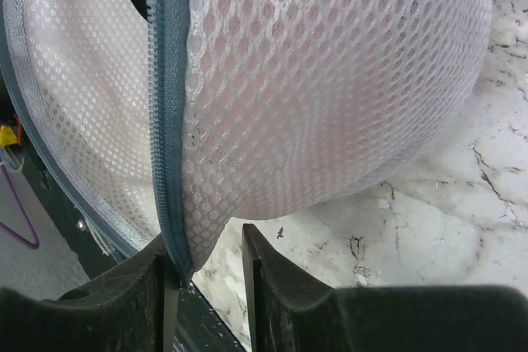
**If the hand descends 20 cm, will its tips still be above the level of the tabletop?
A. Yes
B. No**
B.

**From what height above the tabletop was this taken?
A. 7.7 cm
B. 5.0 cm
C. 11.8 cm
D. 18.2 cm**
D.

